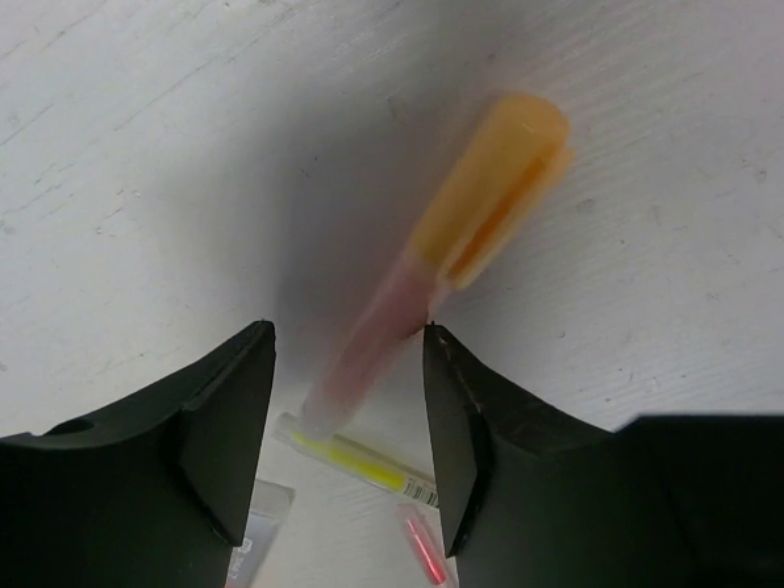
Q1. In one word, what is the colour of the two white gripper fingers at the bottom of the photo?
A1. Black

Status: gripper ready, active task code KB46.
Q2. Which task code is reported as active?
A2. Task code KB46

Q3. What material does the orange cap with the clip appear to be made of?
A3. The orange cap appears to be made of plastic.

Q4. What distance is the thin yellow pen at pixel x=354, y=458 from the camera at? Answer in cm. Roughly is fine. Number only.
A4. 19

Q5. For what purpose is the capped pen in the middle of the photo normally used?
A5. Writing or drawing

